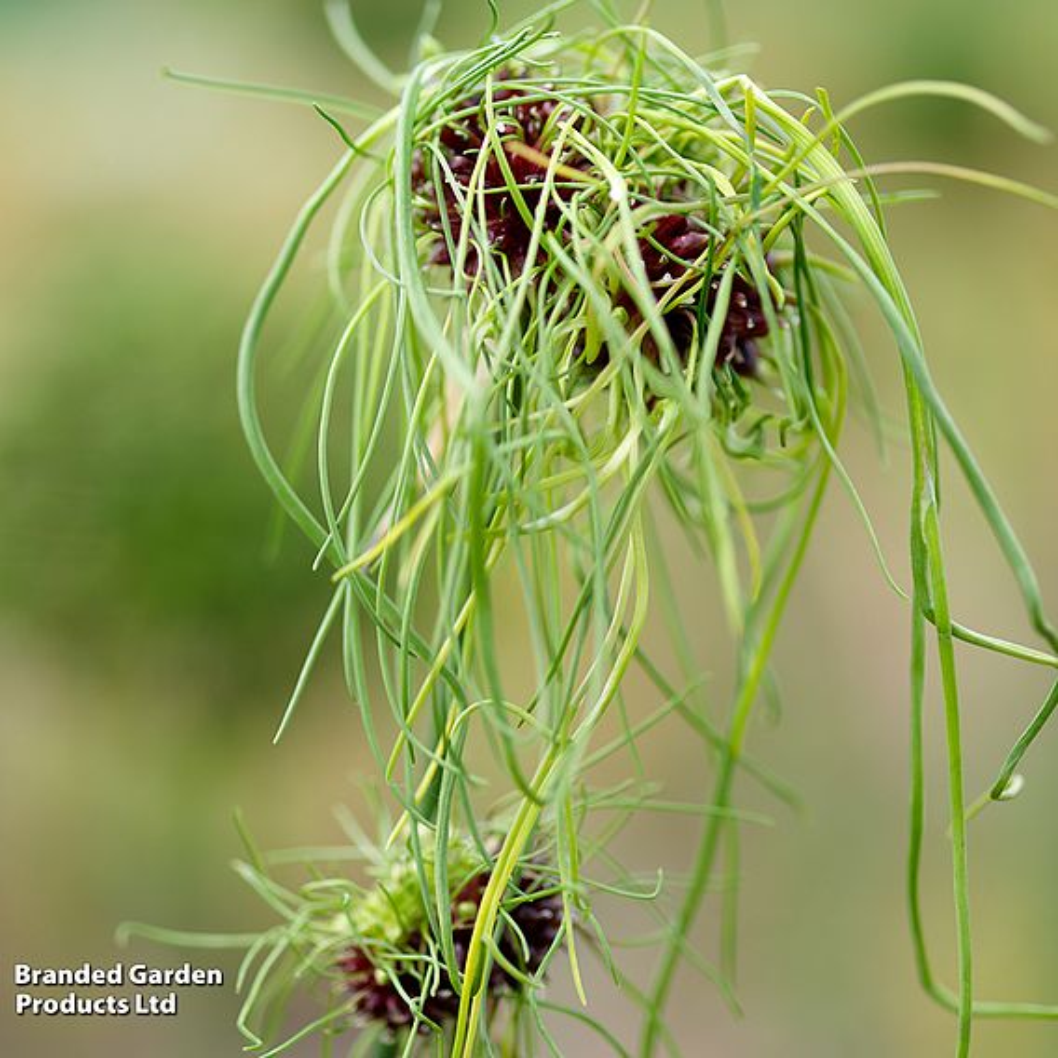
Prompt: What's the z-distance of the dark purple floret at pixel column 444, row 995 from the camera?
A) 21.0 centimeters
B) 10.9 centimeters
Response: A)

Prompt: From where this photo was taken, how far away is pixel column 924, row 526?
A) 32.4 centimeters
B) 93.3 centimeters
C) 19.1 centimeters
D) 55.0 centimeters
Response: C)

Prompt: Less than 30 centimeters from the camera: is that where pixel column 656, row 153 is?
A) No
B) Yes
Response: B)

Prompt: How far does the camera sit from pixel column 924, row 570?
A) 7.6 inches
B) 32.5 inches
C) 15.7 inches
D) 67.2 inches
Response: A)

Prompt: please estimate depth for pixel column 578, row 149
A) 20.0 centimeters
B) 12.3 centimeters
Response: A)

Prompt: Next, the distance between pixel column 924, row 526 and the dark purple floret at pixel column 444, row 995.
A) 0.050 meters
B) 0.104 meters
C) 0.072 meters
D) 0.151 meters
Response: C)

